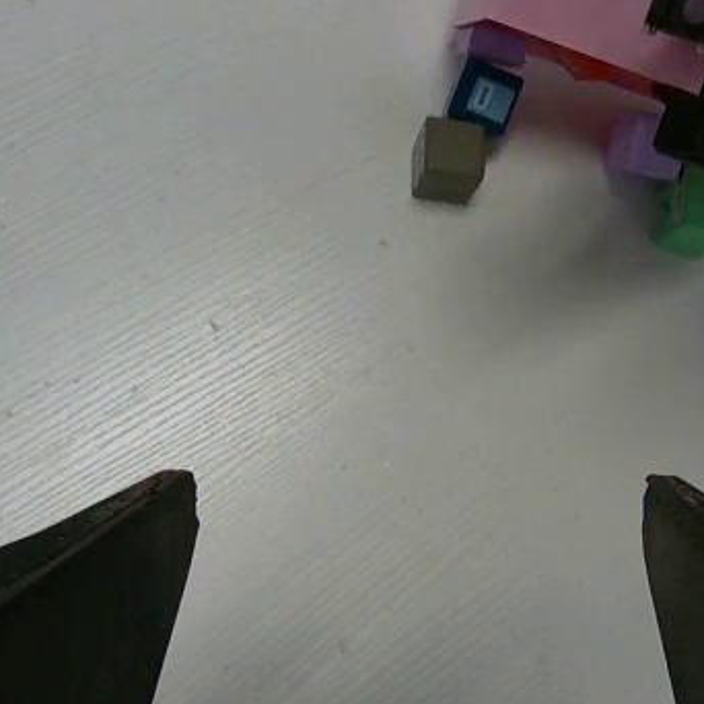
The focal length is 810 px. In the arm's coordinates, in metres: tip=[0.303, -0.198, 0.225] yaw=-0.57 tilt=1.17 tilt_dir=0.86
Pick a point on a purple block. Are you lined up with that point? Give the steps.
Purple block: pixel (630, 155)
Going straight down, the gripper lands at: (280, 564)
Error right in the picture ≈ 0.165 m
Error up in the picture ≈ 0.210 m
Picture right, in the arm's axes = (cos(yaw), sin(yaw)) = (cos(-0.57), sin(-0.57)) = (0.842, -0.540)
Picture up, in the arm's axes = (-sin(yaw), cos(yaw)) = (0.540, 0.842)
Move = error right × picture right + error up × picture up = 0.165 × (0.842, -0.540) + 0.210 × (0.540, 0.842) = (0.252, 0.088) m
New position = tip + move = (0.303, -0.198) + (0.252, 0.088) = (0.555, -0.110) m
Length of the move = √(0.252² + 0.088²) = 0.267 m
Lined up (within 0.02 m)? 0.267 ≥ 0.02, so no
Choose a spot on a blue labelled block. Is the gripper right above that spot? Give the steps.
Blue labelled block: pixel (484, 99)
Going straight down, the gripper lands at: (280, 564)
Error right in the picture ≈ 0.081 m
Error up in the picture ≈ 0.220 m
Picture right, in the arm's axes = (cos(yaw), sin(yaw)) = (cos(-0.57), sin(-0.57)) = (0.842, -0.540)
Picture up, in the arm's axes = (-sin(yaw), cos(yaw)) = (0.540, 0.842)
Move = error right × picture right + error up × picture up = 0.081 × (0.842, -0.540) + 0.220 × (0.540, 0.842) = (0.187, 0.141) m
New position = tip + move = (0.303, -0.198) + (0.187, 0.141) = (0.490, -0.057) m
Length of the move = √(0.187² + 0.141²) = 0.234 m
Lined up (within 0.02 m)? 0.234 ≥ 0.02, so no
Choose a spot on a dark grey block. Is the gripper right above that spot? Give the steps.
Dark grey block: pixel (447, 151)
Going straight down, the gripper lands at: (280, 564)
Error right in the picture ≈ 0.062 m
Error up in the picture ≈ 0.188 m
Picture right, in the arm's axes = (cos(yaw), sin(yaw)) = (cos(-0.57), sin(-0.57)) = (0.842, -0.540)
Picture up, in the arm's axes = (-sin(yaw), cos(yaw)) = (0.540, 0.842)
Move = error right × picture right + error up × picture up = 0.062 × (0.842, -0.540) + 0.188 × (0.540, 0.842) = (0.154, 0.125) m
New position = tip + move = (0.303, -0.198) + (0.154, 0.125) = (0.457, -0.073) m
Length of the move = √(0.154² + 0.125²) = 0.198 m
Lined up (within 0.02 m)? 0.198 ≥ 0.02, so no
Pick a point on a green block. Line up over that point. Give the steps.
Green block: pixel (694, 227)
Going straight down, the gripper lands at: (280, 564)
Error right in the picture ≈ 0.195 m
Error up in the picture ≈ 0.170 m
Picture right, in the arm's axes = (cos(yaw), sin(yaw)) = (cos(-0.57), sin(-0.57)) = (0.842, -0.540)
Picture up, in the arm's axes = (-sin(yaw), cos(yaw)) = (0.540, 0.842)
Move = error right × picture right + error up × picture up = 0.195 × (0.842, -0.540) + 0.170 × (0.540, 0.842) = (0.256, 0.038) m
New position = tip + move = (0.303, -0.198) + (0.256, 0.038) = (0.559, -0.160) m
Length of the move = √(0.256² + 0.038²) = 0.259 m
Lined up already (within 0.02 m)? 0.259 ≥ 0.02, so no
